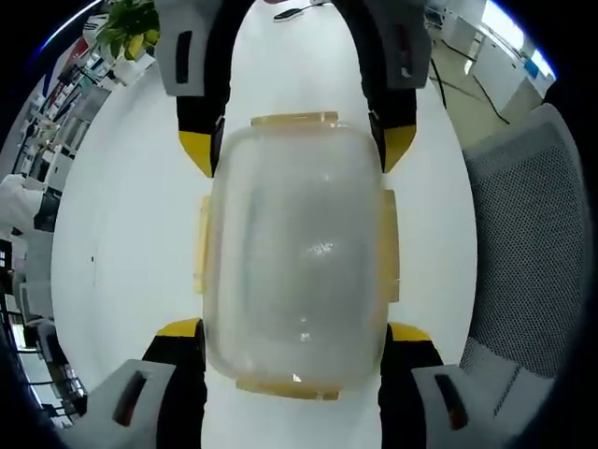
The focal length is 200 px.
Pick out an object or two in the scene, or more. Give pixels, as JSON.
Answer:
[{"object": "frosted clear plastic food container", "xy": [297, 271]}]

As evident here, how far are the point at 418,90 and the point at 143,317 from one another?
1.654ft

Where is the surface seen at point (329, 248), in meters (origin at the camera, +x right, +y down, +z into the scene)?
(0.026, 0.013, 0.150)

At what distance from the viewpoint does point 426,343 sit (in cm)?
6.7

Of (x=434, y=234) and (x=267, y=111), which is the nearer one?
(x=434, y=234)

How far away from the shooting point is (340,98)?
204 millimetres

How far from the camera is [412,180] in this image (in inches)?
6.85

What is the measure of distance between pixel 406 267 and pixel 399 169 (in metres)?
0.10

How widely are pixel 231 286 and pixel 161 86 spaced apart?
0.50 m

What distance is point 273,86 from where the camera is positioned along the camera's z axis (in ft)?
0.73

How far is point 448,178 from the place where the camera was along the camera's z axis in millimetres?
169

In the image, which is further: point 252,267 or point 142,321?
point 142,321

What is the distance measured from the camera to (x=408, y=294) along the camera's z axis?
155 millimetres

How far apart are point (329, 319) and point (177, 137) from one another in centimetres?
30.2

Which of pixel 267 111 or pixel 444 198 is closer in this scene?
pixel 444 198

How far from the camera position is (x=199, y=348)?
0.07 metres

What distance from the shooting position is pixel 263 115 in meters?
0.21

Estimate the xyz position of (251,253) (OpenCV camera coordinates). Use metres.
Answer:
(-0.035, 0.018, 0.156)
